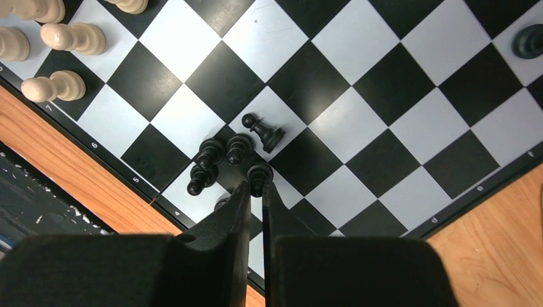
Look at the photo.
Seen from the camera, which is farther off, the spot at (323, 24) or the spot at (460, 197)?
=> the spot at (460, 197)
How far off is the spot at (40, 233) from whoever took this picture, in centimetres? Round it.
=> ~21 cm
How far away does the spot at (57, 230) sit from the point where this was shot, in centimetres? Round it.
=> ~21 cm
